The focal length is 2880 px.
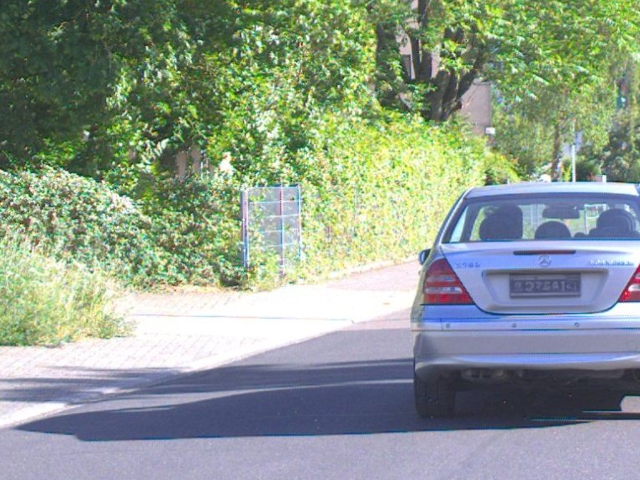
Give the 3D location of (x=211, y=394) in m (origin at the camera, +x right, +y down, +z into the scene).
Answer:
(-0.83, 1.18, 22.13)

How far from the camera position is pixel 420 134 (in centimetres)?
5355

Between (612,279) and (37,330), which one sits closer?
(612,279)

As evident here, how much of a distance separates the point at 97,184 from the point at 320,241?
5452mm

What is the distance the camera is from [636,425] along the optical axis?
17.6 m

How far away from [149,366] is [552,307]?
1023 cm

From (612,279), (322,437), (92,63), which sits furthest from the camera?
(92,63)

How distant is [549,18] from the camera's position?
59867 millimetres

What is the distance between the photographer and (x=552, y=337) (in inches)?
633

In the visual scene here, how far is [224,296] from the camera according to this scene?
3737 centimetres

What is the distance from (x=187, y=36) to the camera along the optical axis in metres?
35.1

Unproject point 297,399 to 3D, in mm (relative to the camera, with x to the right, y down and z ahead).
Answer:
(-169, 1161, 21082)

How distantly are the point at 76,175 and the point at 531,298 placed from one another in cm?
2151

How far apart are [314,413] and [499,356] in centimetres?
372

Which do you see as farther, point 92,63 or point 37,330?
point 92,63

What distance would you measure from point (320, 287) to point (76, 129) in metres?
5.03

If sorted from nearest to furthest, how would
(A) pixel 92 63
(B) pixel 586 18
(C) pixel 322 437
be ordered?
(C) pixel 322 437 < (A) pixel 92 63 < (B) pixel 586 18

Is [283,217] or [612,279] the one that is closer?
[612,279]

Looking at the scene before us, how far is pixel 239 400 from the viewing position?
2146 centimetres

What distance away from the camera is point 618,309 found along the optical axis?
1604 cm

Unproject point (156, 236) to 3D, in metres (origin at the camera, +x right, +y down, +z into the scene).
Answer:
(-2.10, -0.04, 36.93)

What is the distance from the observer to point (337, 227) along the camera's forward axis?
42.4m

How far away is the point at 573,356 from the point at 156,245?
70.3ft
